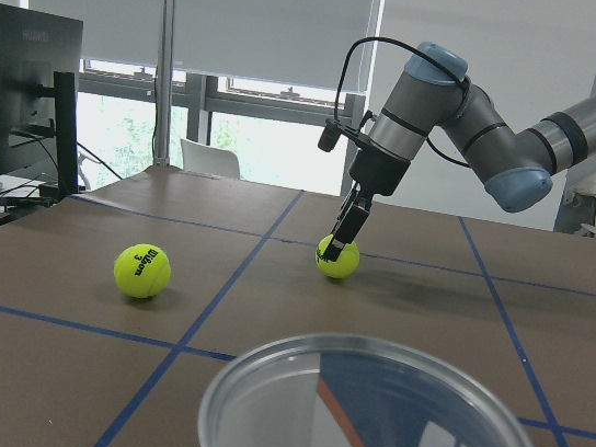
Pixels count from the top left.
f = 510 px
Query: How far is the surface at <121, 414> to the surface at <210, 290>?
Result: 0.262 m.
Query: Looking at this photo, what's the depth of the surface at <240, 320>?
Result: 0.635 m.
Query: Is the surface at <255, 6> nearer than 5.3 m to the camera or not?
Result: Yes.
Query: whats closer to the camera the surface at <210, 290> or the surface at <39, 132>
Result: The surface at <210, 290>.
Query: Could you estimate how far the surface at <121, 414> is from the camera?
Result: 0.451 m.
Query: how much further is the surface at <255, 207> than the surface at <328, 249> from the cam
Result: 0.379 m.
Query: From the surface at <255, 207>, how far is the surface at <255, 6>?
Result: 1.606 m.
